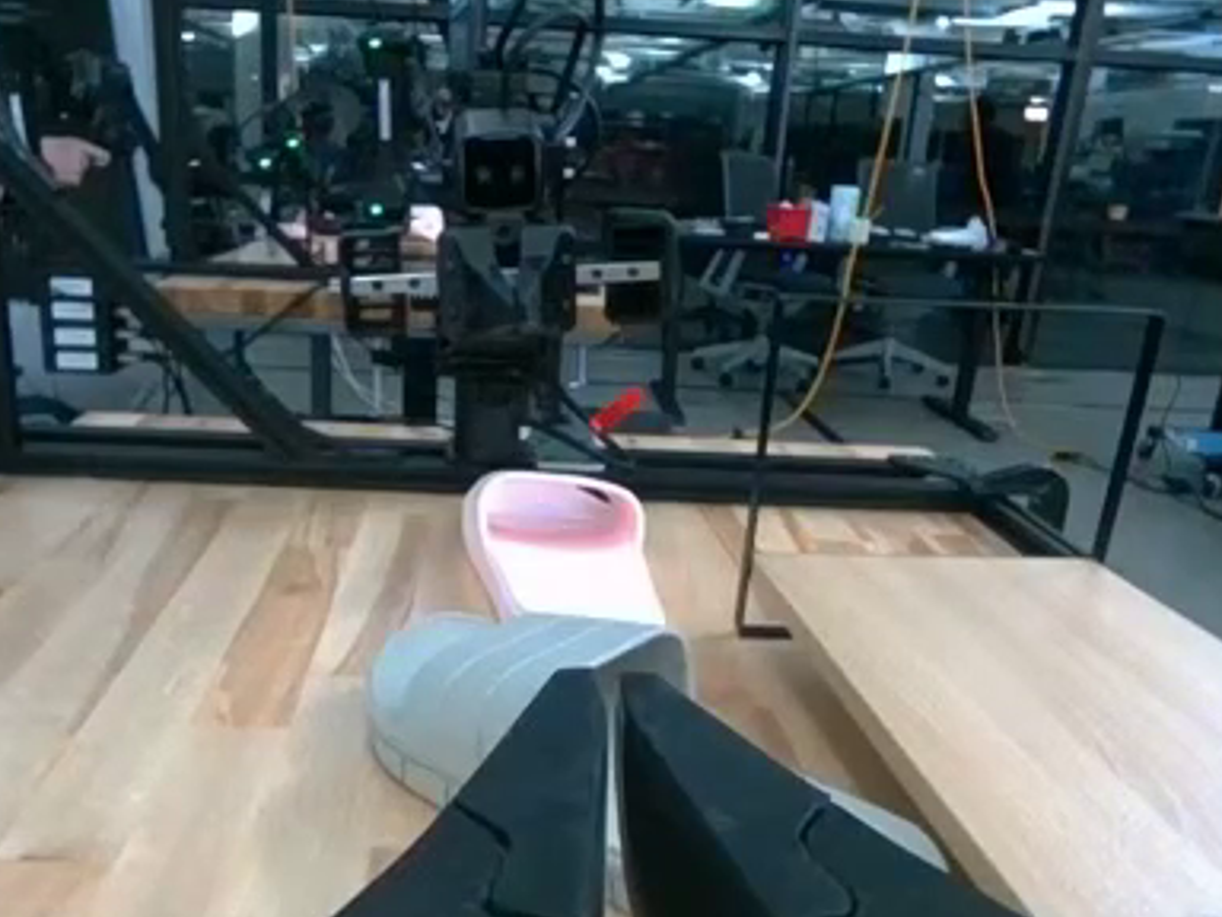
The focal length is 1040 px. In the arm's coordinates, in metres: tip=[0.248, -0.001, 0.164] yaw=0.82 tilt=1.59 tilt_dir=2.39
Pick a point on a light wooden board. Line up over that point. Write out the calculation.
Light wooden board: pixel (1150, 794)
Spot straight below the gripper: below the picture
Offset right in the picture ≈ 0.208 m
Offset up in the picture ≈ 0.208 m
Picture right, in the arm's axes = (cos(yaw), sin(yaw)) = (cos(0.82), sin(0.82)) = (0.682, 0.731)
Picture up, in the arm's axes = (-sin(yaw), cos(yaw)) = (-0.731, 0.682)
Move = offset right × picture right + offset up × picture up = 0.208 × (0.682, 0.731) + 0.208 × (-0.731, 0.682) = (-0.010, 0.294) m
Target = tip + move = (0.248, -0.001) + (-0.010, 0.294) = (0.238, 0.293) m
Length of the move = √((-0.010)² + 0.294²) = 0.294 m
Lined up before moving (within 0.02 m)? 0.294 ≥ 0.02, so no
